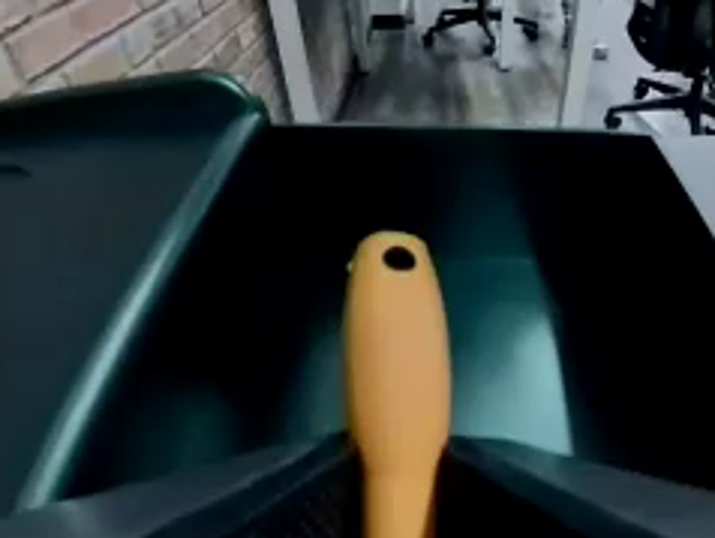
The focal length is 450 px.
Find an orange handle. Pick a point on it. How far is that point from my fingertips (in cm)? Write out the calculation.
Where the fingertips would meet: at (427, 423), depth ≈ 11.0 cm
Orange handle: at (389, 374), depth ≈ 10.3 cm
Forward = object depth - fingertip depth = 10.3 - 11.0 = -0.7 cm
Right of the fingertips ≈ -1.0 cm
Down from the fingertips ≈ -1.6 cm
Straight-line distance = sqrt(forward^2 + right^2 + down^2) = sqrt((-0.7)^2 + (-1.0)^2 + (-1.6)^2) = 2.0 cm
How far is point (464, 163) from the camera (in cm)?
14.6
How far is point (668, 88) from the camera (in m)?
1.684
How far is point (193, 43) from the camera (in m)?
0.723
